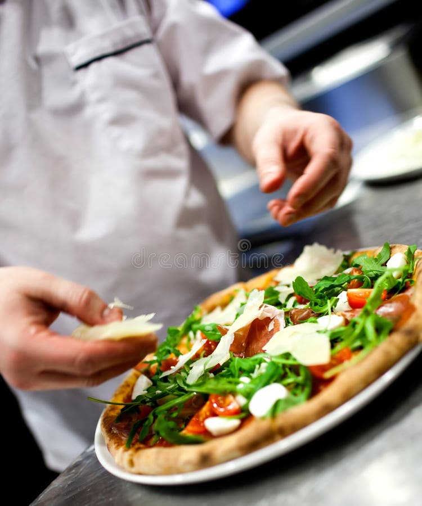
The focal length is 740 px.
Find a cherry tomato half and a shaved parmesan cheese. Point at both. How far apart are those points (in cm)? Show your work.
Cherry tomato half: pixel (332, 362), depth ≈ 46.0 cm
Shaved parmesan cheese: pixel (228, 338), depth ≈ 53.2 cm
Difference in the image plane ≈ 6.4 cm
Depth difference = 53.2 − 46.0 = 7.2 cm
Straight-line distance = √(difference in the image plane² + depth difference²) = √(6.4² + 7.2²) = 9.6 cm
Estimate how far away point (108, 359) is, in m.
0.479
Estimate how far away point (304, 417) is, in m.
0.424
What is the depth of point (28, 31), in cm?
77.8
